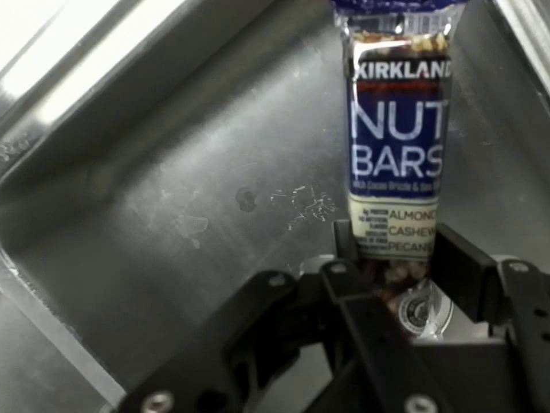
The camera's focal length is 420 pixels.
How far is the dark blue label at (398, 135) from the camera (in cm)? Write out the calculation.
Real span ≈ 3.8 cm
Edges: (398, 76), (398, 197)
Span in pixels = 197 − 76 = 121 px
Depth = focal length × real span ÷ span in pixels = 420 × 3.8 ÷ 121 = 13.2 cm
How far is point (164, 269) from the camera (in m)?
0.420
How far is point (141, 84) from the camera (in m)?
0.285
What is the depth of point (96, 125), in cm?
30.3
